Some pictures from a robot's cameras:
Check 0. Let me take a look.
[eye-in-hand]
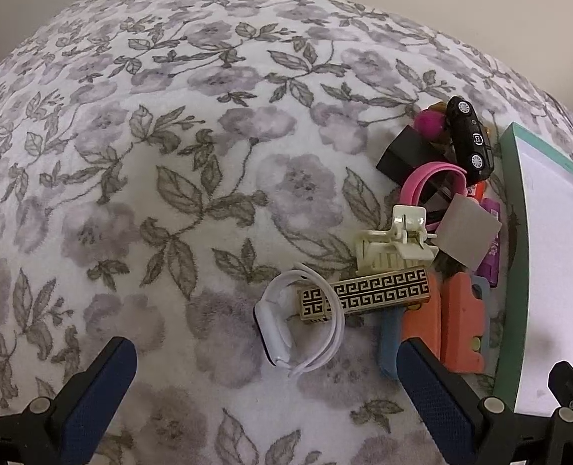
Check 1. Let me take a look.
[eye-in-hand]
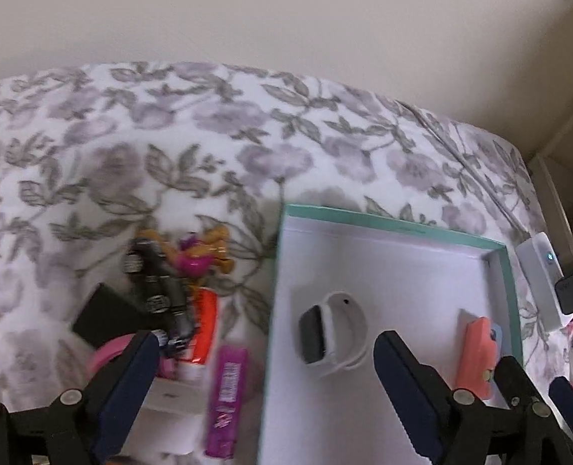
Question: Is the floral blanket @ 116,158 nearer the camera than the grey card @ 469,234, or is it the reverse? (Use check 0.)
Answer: grey card

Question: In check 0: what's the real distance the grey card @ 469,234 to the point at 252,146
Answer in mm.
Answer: 184

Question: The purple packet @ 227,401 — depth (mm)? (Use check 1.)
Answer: 177

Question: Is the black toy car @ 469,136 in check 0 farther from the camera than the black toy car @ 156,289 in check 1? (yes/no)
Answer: Yes.

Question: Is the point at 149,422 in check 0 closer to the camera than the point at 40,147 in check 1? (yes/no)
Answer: Yes.

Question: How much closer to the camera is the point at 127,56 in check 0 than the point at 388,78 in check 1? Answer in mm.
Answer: 59

